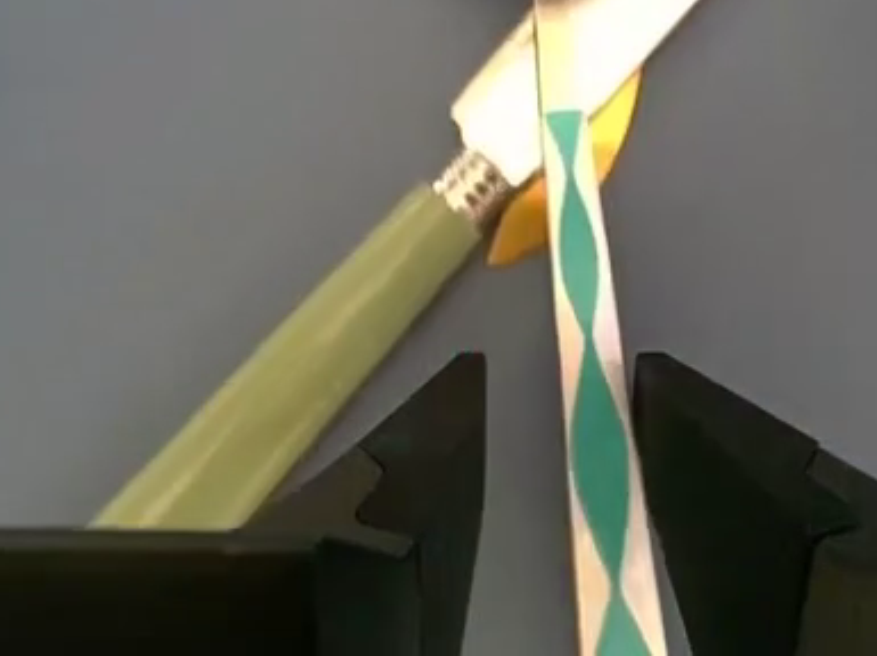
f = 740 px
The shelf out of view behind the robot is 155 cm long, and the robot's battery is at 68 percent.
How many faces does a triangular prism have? A triangular prism has five faces.
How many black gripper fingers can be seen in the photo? There are two black gripper fingers.
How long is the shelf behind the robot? 155 cm
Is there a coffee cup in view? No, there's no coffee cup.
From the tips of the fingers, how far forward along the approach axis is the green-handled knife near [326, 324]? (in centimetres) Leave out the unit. 1.1
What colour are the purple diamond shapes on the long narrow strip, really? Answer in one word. Green
